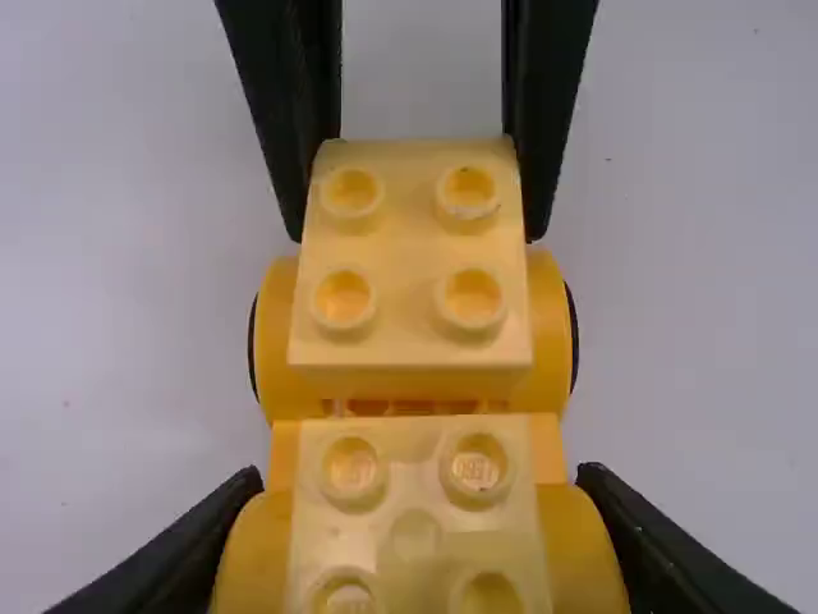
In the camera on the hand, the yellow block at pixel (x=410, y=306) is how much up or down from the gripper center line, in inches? That's 1.7 inches up, gripper frame.
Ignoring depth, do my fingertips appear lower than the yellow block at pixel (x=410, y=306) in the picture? Yes.
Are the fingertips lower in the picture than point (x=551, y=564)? No.
